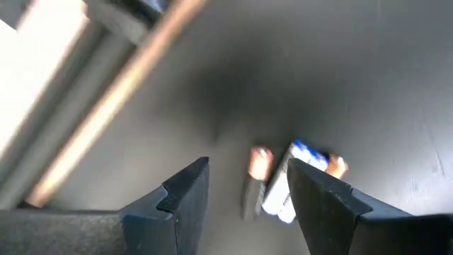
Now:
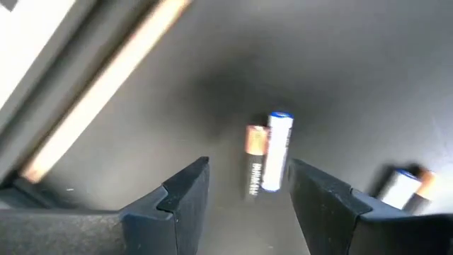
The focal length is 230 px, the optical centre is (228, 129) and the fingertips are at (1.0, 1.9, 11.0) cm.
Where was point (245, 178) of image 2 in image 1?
[245, 199]
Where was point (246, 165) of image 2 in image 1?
[248, 188]
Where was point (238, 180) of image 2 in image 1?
[238, 199]
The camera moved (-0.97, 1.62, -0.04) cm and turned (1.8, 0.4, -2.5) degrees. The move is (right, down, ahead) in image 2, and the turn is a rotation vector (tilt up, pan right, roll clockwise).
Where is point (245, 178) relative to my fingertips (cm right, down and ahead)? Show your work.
Match in image 1: (245, 199)
Lens distortion: small
Without the rotation = (245, 199) rotated by (-1.8, -0.4, 2.5) degrees = (240, 208)
Shift in y = 208 - 178 = 30 px
Pixels from centre = 208 - 129 = 79 px
Depth = (focal length · move down - pixels from centre · move ahead) / shift = (230 · 1.62 - 79 · (-0.04)) / 30 = (372.6 - (-3.16)) / 30 = 375.76 / 30 = 12.5 cm
Right of the camera = (x - centre x) · depth / focal length = (245 - 228) · 12.5 / 230 = 0.9 cm
Down from the camera = (y - centre y) · depth / focal length = (178 - 129) · 12.5 / 230 = 2.7 cm
From the fingertips = (right, down, depth) - fingertips = (0.9, 2.7, 12.5) - (1.0, 1.9, 11.0) = (-0.1, 0.8, 1.5) cm
Between the fingers? maybe
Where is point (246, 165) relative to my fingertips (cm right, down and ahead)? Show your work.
Match in image 1: (248, 188)
Lens distortion: small
Without the rotation = (248, 188) rotated by (-1.8, -0.4, 2.5) degrees = (244, 197)
Shift in y = 197 - 165 = 32 px
Pixels from centre = 197 - 129 = 68 px
Depth = (focal length · move down - pixels from centre · move ahead) / shift = (230 · 1.62 - 68 · (-0.04)) / 32 = (372.6 - (-2.72)) / 32 = 375.32 / 32 = 11.7 cm
Right of the camera = (x - centre x) · depth / focal length = (246 - 228) · 11.7 / 230 = 0.9 cm
Down from the camera = (y - centre y) · depth / focal length = (165 - 129) · 11.7 / 230 = 1.8 cm
From the fingertips = (right, down, depth) - fingertips = (0.9, 1.8, 11.7) - (1.0, 1.9, 11.0) = (-0.1, -0.1, 0.7) cm
Between the fingers? maybe
